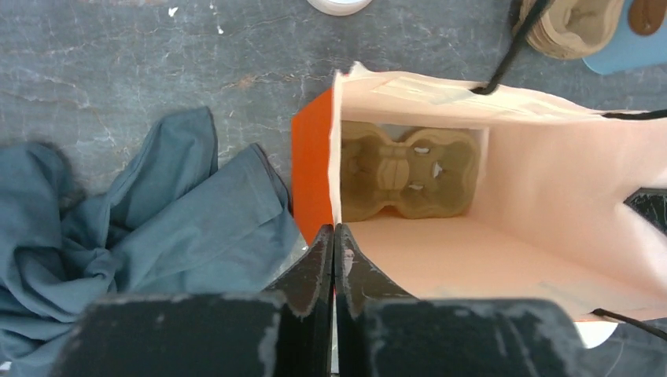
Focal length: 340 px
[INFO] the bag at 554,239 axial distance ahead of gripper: 6.1 centimeters
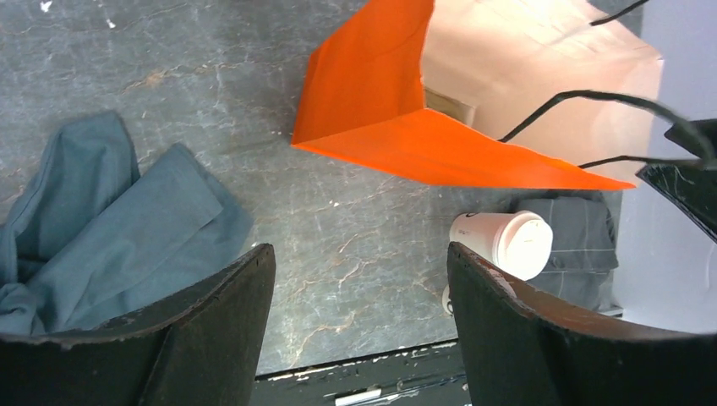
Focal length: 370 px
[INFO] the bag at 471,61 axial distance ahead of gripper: 25.7 centimeters
